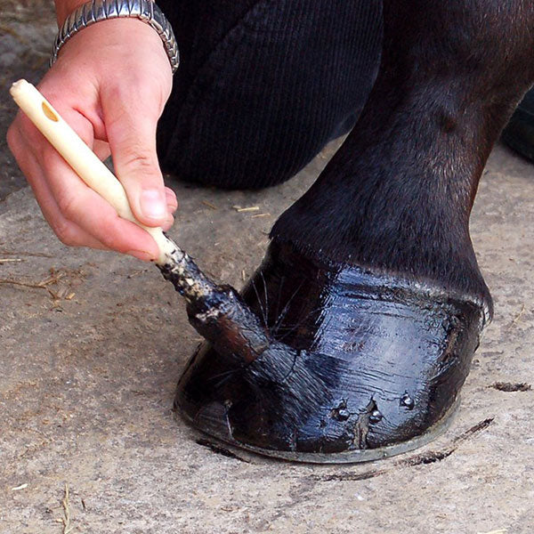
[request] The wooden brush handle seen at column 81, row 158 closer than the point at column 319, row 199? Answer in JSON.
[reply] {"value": true}
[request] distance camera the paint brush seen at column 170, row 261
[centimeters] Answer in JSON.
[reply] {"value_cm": 64.6}
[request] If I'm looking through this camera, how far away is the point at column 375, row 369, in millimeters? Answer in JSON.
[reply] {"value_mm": 683}
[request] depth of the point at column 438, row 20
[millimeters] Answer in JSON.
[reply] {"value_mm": 694}
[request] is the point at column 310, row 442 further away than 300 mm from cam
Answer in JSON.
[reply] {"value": true}
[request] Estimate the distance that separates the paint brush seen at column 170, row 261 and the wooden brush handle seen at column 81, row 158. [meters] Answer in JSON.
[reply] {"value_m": 0.064}
